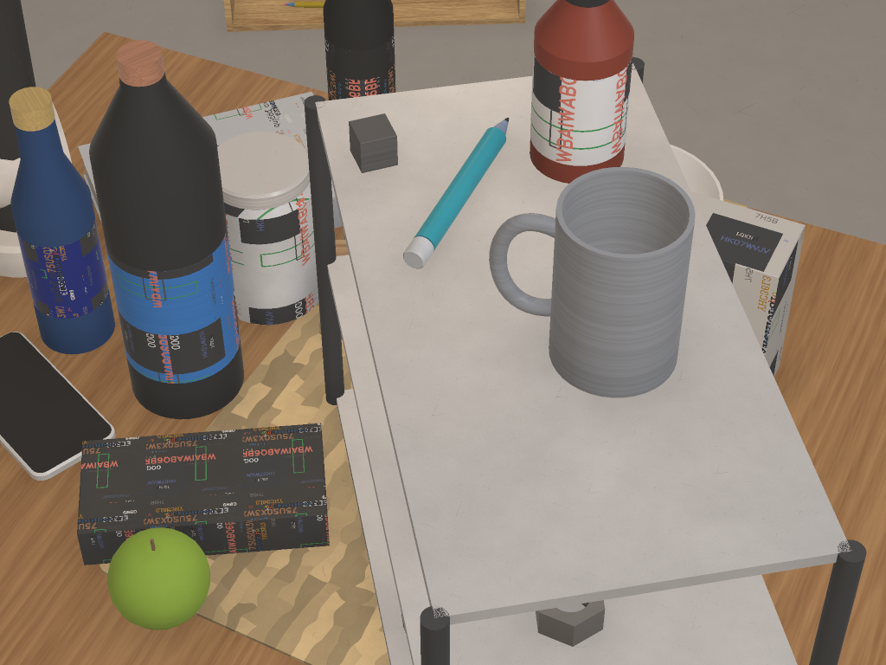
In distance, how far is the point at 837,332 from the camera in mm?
1441

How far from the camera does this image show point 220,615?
1244 mm

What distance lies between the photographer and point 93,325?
1.415 metres

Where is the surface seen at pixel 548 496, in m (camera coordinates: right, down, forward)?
(0.056, 0.087, 0.945)

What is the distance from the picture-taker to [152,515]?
1.260m

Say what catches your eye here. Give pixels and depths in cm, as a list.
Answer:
- phone [42, 411]: 137.3 cm
- jar [269, 226]: 136.5 cm

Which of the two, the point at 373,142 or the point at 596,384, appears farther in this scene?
the point at 373,142

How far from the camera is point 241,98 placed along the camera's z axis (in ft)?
5.456

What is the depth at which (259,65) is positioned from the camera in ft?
10.624

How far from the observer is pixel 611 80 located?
1073mm

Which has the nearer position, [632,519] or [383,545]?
[632,519]

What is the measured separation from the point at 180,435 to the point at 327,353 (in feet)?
0.411

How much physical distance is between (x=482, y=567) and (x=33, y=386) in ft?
1.942

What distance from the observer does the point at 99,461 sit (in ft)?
4.250

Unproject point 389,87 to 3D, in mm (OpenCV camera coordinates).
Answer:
(-47, -214, 1565)

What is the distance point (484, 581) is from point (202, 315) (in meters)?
0.467

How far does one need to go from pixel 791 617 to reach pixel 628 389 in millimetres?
333

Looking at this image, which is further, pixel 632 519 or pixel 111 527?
pixel 111 527
